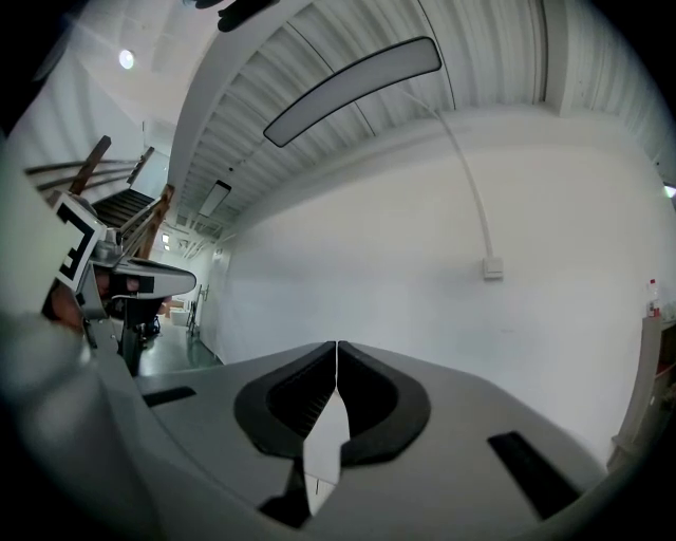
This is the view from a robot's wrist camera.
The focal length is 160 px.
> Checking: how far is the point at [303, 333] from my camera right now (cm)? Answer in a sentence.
The camera is 103.6 cm from the point at [303, 333].
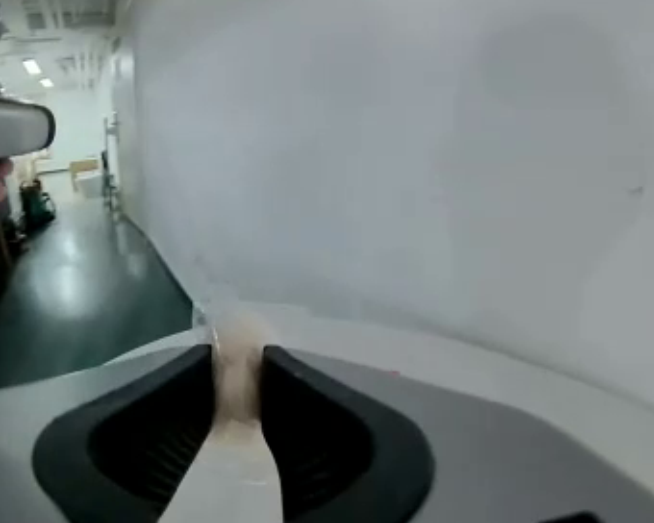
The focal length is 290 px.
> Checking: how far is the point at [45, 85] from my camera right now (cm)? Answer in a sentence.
The camera is 217.4 cm from the point at [45, 85].
